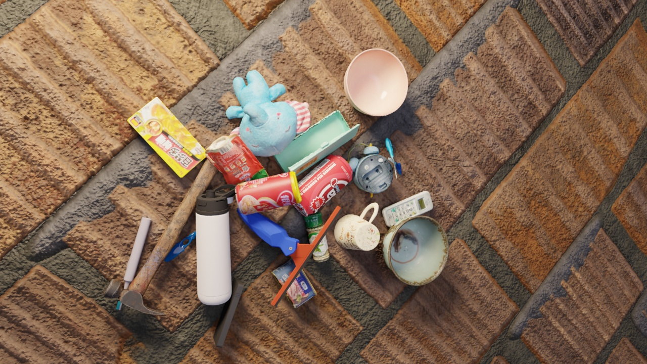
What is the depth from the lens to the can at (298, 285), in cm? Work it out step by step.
Edge pixels: (282, 264), (306, 301)
Real size parallel to the image plane ≈ 9.7 cm
Apparent size = √((306 - 282)² + (301 - 264)²) = 44 px
Focal length ≈ 460 px
Distance = focal length · real size / apparent size = 460 · 9.7 / 44 = 101.4 cm
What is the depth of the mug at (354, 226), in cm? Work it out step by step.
Edge pixels: (370, 203), (370, 250)
Real size parallel to the image plane ≈ 10.6 cm
Apparent size = 250 - 203 = 47 px
Distance = focal length · real size / apparent size = 460 · 10.6 / 47 = 103.7 cm
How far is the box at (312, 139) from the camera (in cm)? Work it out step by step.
Edge pixels: (286, 171), (357, 124)
Real size parallel to the image plane ≈ 18.6 cm
Apparent size = √((357 - 286)² + (171 - 124)²) = 85 px
Distance = focal length · real size / apparent size = 460 · 18.6 / 85 = 100.7 cm
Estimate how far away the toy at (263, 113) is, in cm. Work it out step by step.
Edge pixels: (235, 77), (291, 141)
Real size parallel to the image plane ≈ 17.4 cm
Apparent size = √((291 - 235)² + (141 - 77)²) = 85 px
Distance = focal length · real size / apparent size = 460 · 17.4 / 85 = 94.2 cm
